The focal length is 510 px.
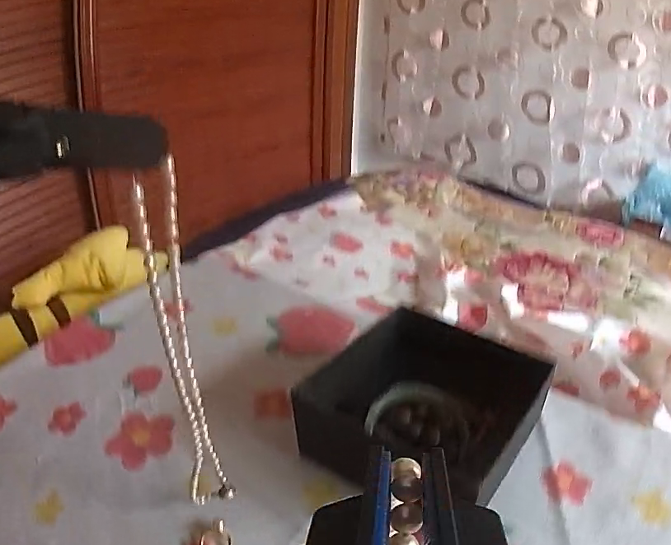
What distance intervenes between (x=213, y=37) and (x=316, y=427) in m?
1.014

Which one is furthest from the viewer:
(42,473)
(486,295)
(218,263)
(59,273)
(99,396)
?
(486,295)

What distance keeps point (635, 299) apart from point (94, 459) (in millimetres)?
1117

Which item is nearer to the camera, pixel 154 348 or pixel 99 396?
pixel 99 396

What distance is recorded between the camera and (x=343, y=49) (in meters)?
2.230

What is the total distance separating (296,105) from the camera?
53.18 inches

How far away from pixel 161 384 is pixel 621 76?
199.2cm

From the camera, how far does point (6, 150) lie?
11.8 cm

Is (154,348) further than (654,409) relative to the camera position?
No

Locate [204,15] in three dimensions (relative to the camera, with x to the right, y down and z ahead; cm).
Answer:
(-30.3, -57.5, 100.2)

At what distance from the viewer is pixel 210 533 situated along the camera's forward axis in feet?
0.887

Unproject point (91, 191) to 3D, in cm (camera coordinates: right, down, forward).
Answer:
(-49.0, -17.3, 92.8)

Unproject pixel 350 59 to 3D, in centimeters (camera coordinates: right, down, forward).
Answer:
(4.6, -102.9, 229.8)

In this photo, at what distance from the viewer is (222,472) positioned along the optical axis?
31.6cm

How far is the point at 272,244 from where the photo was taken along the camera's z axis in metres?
1.051

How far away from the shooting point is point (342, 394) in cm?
34.8

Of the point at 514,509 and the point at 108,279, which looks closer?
the point at 514,509

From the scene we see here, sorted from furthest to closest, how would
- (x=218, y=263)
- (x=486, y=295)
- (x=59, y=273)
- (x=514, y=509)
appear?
(x=486, y=295) → (x=59, y=273) → (x=218, y=263) → (x=514, y=509)

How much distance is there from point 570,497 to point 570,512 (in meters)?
0.012

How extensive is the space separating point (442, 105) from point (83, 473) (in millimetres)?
2188

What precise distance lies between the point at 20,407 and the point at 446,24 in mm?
2175

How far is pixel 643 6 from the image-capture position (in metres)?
1.498

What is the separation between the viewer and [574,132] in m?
1.878
